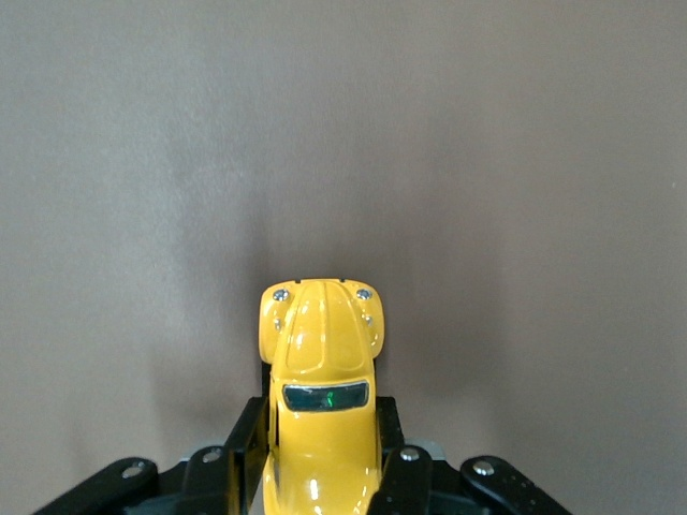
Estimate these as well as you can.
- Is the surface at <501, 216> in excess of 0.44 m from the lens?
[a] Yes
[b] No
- b
